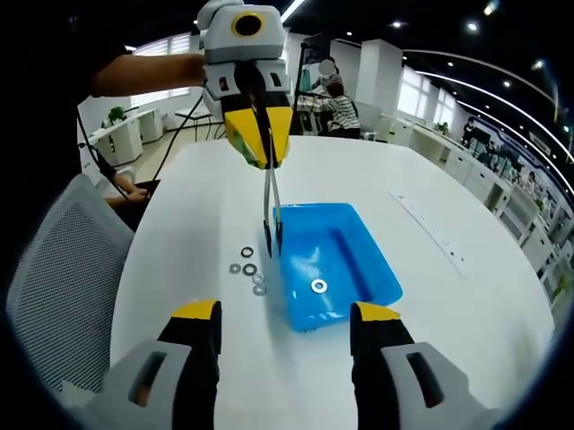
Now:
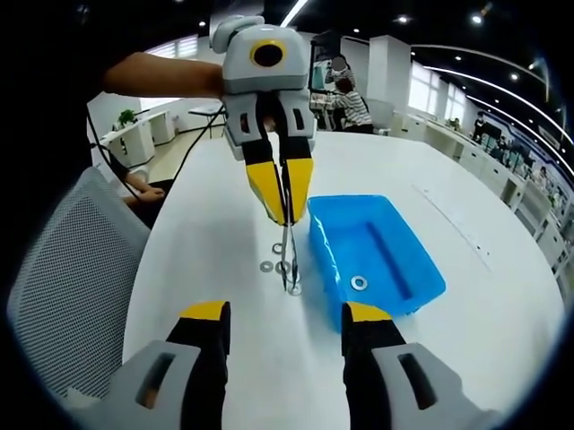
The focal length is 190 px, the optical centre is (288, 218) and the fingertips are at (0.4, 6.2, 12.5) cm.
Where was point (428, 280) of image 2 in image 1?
[386, 286]
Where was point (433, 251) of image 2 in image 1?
[396, 258]
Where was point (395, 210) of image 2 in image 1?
[359, 219]
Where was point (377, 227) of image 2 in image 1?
[342, 234]
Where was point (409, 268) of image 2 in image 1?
[370, 273]
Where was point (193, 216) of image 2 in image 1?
[173, 220]
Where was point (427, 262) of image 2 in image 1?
[385, 269]
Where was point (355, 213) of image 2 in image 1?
[321, 221]
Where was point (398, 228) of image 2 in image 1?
[361, 236]
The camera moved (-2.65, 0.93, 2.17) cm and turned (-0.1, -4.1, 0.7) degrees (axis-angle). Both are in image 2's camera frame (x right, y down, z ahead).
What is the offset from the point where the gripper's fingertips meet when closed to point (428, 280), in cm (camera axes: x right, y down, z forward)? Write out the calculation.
In image 1: (386, 286)
Lens distortion: too large to triangulate
Depth ≈ 16.0 cm
Right of the camera ≈ 15.5 cm
Down from the camera ≈ 6.9 cm
Offset = (right, down, depth) - fingertips = (15.5, 6.9, 16.0) - (0.4, 6.2, 12.5) = (15.1, 0.7, 3.5) cm
Would closing now pinch that exact spot? no
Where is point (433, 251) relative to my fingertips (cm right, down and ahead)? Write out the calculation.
In image 1: (396, 258)
Lens distortion: too large to triangulate
Depth ≈ 24.0 cm
Right of the camera ≈ 23.7 cm
Down from the camera ≈ 5.3 cm
Offset = (right, down, depth) - fingertips = (23.7, 5.3, 24.0) - (0.4, 6.2, 12.5) = (23.3, -0.9, 11.5) cm
Would closing now pinch that exact spot? no
